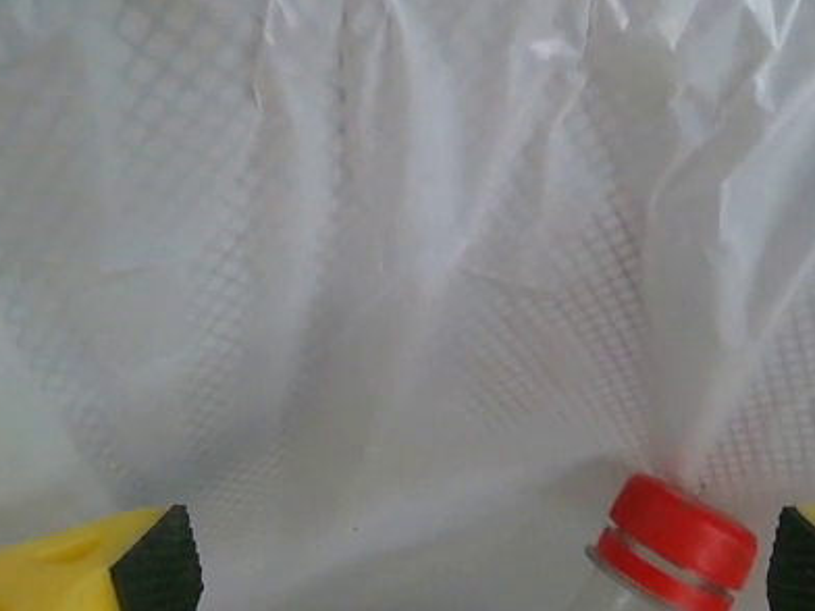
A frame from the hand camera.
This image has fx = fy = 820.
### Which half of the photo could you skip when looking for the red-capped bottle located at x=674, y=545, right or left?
left

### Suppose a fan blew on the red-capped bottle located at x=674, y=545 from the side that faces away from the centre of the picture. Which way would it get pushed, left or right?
left

